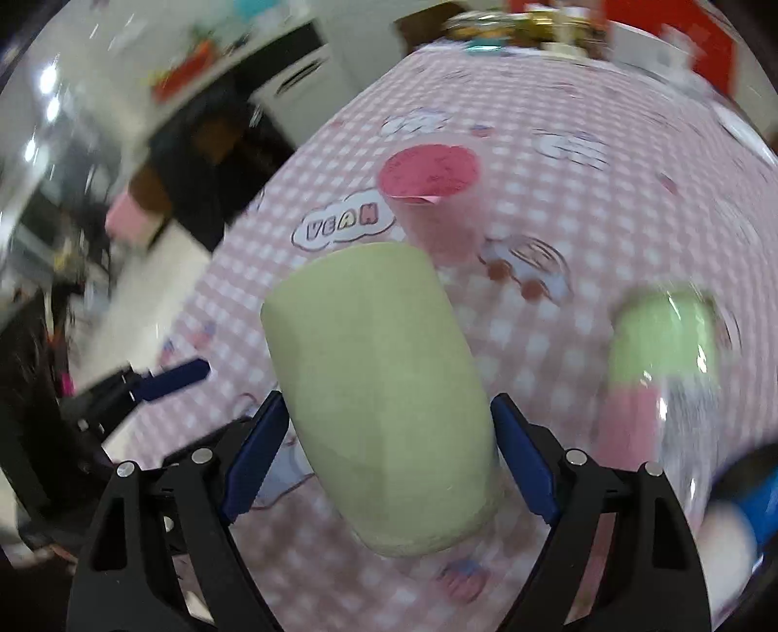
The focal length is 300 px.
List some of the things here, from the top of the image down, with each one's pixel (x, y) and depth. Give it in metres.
1. white cabinet: [301, 98]; 0.931 m
2. black chair: [209, 162]; 0.675 m
3. pink cup: [434, 186]; 0.144 m

